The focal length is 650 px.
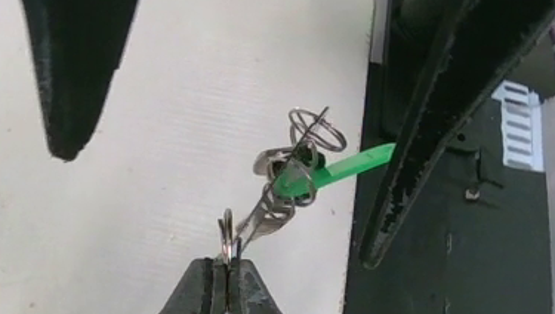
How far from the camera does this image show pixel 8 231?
358mm

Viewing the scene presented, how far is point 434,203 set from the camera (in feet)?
1.37

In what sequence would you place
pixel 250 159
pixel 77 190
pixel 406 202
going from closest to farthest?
pixel 406 202
pixel 77 190
pixel 250 159

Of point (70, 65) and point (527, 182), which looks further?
point (527, 182)

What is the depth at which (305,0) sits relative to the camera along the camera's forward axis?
48.3 centimetres

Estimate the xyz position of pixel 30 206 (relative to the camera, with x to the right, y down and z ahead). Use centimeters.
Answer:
(-14.5, 2.9, 36.7)

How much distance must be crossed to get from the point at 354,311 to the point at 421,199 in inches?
3.56

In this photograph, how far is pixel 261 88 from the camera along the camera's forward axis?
0.44m

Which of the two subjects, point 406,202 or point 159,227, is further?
point 159,227

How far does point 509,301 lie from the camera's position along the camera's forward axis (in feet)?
1.29

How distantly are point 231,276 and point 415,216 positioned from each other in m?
0.30

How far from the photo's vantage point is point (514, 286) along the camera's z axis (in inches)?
15.76

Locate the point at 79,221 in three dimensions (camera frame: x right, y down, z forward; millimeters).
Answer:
(-116, 38, 368)

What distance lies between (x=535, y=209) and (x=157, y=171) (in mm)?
246

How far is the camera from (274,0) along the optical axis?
47.8 cm

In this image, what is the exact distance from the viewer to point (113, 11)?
161 millimetres

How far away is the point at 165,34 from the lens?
445 millimetres

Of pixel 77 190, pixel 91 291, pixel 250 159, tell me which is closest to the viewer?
pixel 91 291

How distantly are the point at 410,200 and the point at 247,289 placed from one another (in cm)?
4.3

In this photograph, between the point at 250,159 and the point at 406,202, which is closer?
the point at 406,202

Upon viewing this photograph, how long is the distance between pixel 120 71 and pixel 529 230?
0.934 ft

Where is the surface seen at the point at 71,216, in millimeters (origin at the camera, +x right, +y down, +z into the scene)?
(-121, 35, 369)

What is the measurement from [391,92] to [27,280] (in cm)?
26.4
